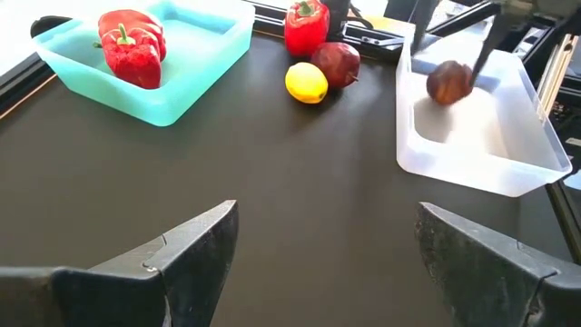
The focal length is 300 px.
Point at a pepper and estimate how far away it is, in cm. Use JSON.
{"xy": [306, 25], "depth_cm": 47.1}
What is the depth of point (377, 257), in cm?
30.4
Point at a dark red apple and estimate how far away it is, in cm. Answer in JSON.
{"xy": [450, 82], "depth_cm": 42.3}
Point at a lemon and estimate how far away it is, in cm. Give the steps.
Pixel: (306, 82)
Endpoints: (285, 83), (327, 83)
Span in pixels = 327 - 285 = 42 px
Physical span ~ 6.0 cm
Depth = focal length * physical span / span in pixels = 300 * 6.0 / 42 = 42.9 cm
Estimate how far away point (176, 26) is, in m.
0.524
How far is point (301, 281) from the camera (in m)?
0.279
